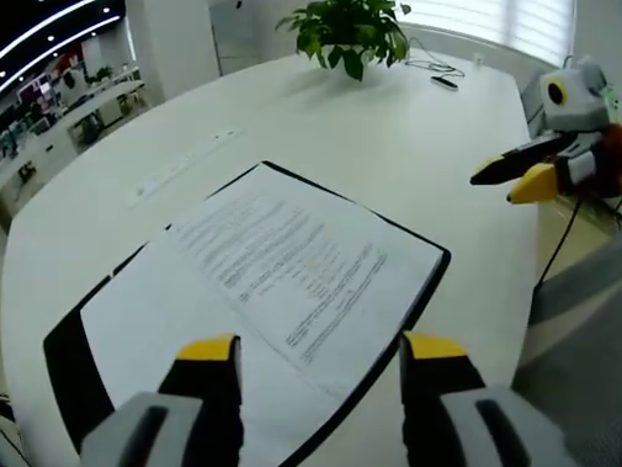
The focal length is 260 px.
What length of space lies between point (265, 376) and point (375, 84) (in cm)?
81.0

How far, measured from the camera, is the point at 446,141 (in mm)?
440

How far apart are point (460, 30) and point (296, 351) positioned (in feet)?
7.860

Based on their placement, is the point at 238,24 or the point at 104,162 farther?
the point at 238,24

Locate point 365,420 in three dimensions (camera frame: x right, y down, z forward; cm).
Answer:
(4.2, 15.4, 16.8)

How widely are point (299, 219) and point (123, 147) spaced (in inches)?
24.85

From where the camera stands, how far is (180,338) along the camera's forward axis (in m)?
0.221

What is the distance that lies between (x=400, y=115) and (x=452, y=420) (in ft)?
1.962

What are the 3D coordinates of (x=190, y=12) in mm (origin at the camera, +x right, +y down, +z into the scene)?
(-1281, -2232, 1720)

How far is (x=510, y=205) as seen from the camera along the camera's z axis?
0.311 m

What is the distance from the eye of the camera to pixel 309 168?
39.9 cm

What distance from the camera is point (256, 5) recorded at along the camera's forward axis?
2011 mm

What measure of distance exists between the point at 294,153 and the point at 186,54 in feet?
8.803

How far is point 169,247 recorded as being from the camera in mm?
300

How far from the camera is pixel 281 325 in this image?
22.5 centimetres

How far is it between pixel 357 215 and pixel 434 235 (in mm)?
98

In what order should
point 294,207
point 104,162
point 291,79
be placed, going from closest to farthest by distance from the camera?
point 294,207
point 104,162
point 291,79

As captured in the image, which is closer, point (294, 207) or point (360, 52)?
point (294, 207)

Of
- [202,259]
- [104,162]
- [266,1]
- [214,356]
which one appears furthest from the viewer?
[266,1]

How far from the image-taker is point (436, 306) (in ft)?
0.754

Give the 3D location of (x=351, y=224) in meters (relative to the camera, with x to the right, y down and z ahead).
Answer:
(0.047, -0.010, 0.299)

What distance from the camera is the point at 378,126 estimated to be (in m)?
0.486

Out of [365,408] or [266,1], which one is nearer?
[365,408]
